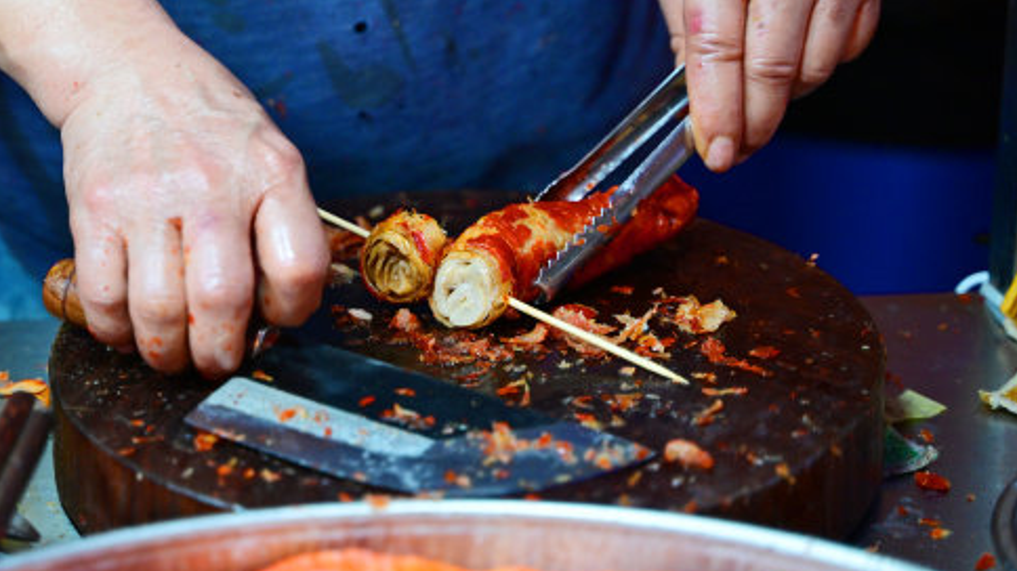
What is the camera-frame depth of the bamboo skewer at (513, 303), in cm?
109.9
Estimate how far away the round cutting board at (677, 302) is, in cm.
105.2
